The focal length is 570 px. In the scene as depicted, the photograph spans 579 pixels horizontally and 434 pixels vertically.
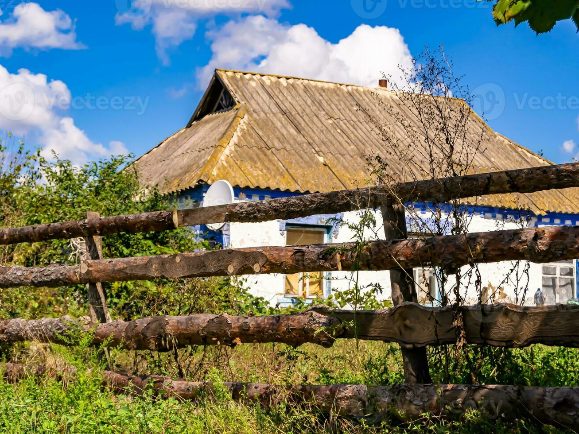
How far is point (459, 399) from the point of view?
2.91m

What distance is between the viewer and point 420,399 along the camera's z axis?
3.00 m

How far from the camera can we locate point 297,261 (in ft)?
11.9

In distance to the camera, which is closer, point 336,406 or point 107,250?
point 336,406

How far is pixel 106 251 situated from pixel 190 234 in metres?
1.36

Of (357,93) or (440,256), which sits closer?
(440,256)

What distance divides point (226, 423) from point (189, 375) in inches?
40.8

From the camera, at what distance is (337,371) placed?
440 cm

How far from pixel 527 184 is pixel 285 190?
6951 millimetres

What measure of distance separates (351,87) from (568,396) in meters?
12.3

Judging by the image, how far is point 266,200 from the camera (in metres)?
3.89

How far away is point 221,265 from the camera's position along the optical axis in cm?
396

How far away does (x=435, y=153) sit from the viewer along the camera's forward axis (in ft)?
10.8

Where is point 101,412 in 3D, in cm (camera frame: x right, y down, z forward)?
(-110, 115, 332)

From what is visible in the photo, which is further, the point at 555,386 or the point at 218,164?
the point at 218,164

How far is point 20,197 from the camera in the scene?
834 centimetres

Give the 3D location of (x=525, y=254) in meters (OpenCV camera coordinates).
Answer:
(1.21, 0.19, 2.93)

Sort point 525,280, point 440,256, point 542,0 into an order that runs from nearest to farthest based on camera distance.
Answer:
point 542,0 < point 440,256 < point 525,280

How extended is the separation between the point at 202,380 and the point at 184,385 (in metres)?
0.14

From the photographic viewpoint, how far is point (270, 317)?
367 cm

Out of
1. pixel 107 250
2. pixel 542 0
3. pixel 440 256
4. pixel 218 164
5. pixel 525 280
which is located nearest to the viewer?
pixel 542 0

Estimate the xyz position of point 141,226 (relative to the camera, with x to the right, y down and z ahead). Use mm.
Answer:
(-1192, 77, 4570)

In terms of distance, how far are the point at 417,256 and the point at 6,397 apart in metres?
3.00
